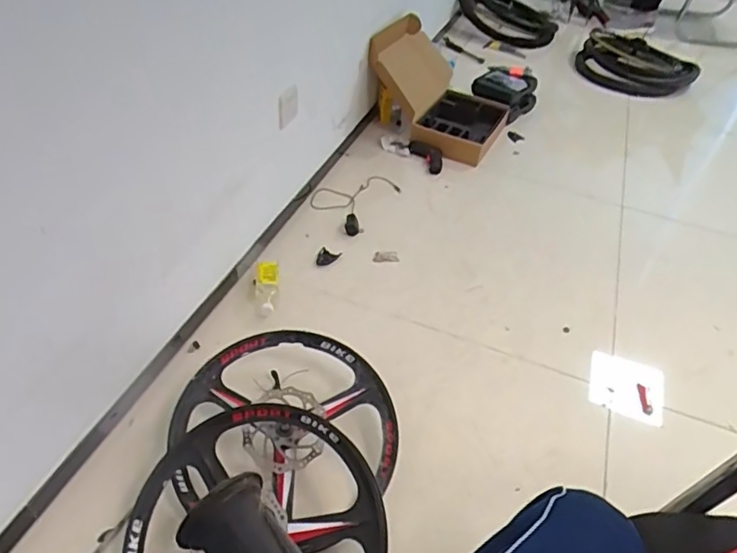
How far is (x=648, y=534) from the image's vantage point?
57.9 centimetres

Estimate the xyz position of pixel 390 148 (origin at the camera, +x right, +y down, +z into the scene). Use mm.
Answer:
(76, -447, 1980)

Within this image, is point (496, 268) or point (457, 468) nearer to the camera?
point (457, 468)

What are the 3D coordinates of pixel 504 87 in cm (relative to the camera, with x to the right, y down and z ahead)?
(54.5, -75.8, 227.6)

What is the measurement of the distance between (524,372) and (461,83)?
6.194 ft

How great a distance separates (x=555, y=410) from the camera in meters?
1.24

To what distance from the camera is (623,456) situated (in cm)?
118.1

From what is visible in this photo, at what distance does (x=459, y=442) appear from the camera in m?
1.18

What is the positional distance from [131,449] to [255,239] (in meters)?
0.59

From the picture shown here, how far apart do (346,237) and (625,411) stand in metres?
0.84

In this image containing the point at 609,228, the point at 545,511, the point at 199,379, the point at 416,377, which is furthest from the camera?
the point at 609,228

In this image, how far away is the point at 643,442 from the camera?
120.7cm

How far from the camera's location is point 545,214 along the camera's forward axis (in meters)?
1.71

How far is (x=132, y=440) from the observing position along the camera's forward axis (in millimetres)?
1107

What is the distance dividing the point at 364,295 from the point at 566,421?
22.32 inches

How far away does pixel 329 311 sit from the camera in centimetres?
143.1

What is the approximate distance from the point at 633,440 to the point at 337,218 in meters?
0.96

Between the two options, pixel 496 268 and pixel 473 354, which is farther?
pixel 496 268

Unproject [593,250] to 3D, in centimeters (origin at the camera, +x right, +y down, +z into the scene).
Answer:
(62.1, -7.2, 156.7)

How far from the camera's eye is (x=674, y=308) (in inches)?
61.68

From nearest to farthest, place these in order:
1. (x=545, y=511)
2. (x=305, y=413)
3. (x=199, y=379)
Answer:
(x=545, y=511)
(x=305, y=413)
(x=199, y=379)

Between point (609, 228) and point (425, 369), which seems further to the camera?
point (609, 228)

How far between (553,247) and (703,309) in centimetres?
41.3
